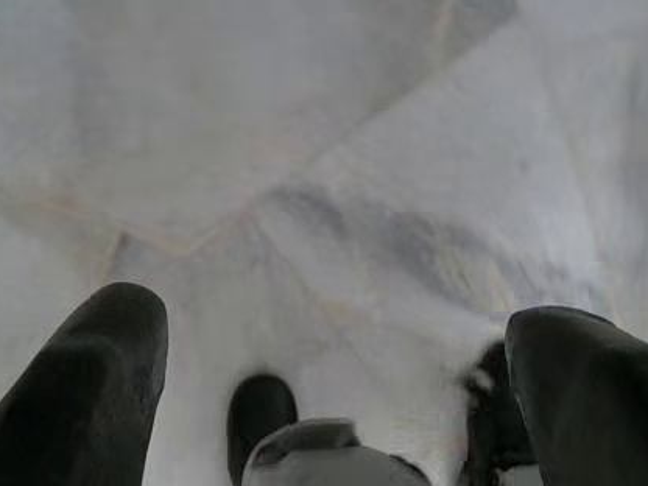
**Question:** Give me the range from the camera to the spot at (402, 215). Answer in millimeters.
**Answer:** About 652 mm

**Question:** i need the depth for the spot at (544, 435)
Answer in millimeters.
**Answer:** About 90 mm

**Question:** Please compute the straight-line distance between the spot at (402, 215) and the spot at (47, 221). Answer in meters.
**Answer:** About 0.349 m

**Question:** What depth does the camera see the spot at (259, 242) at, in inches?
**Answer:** About 24.7 in

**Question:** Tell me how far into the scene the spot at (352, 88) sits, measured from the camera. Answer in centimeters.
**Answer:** About 65.1 cm

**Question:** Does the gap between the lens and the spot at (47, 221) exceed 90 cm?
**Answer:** No

